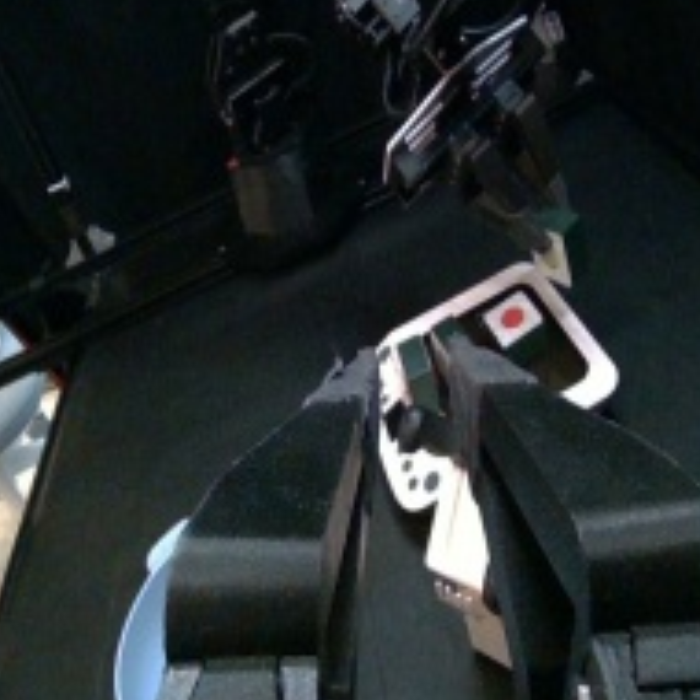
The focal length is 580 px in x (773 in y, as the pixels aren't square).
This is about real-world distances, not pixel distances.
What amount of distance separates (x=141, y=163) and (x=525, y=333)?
68.3 centimetres

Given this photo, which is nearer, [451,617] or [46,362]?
[451,617]

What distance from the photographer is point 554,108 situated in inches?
30.18

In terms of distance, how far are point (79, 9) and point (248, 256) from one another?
0.363m

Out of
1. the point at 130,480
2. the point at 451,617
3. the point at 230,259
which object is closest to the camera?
the point at 451,617

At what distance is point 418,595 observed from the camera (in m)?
0.404

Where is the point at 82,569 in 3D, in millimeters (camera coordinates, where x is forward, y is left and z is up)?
(540, 238, -146)

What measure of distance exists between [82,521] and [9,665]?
110 mm

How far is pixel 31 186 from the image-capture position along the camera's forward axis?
919 mm

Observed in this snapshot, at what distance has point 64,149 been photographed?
2.934 feet

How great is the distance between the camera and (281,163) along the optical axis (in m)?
0.721

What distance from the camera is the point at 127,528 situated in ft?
1.817

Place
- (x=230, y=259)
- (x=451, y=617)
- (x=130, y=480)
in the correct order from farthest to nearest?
(x=230, y=259) → (x=130, y=480) → (x=451, y=617)

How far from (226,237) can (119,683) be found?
0.539 metres

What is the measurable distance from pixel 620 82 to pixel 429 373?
0.473 meters

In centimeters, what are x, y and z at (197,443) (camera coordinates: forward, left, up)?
(59.7, 15.3, -7.0)

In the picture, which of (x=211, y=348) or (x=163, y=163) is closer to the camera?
(x=211, y=348)

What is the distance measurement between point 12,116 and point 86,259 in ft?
0.604

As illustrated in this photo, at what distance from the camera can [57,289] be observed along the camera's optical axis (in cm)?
93.3

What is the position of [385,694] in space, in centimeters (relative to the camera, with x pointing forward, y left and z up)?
(36.9, -2.2, -16.1)

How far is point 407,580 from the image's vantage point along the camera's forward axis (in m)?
0.413

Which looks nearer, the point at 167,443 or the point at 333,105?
the point at 167,443

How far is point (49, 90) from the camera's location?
2.806 ft
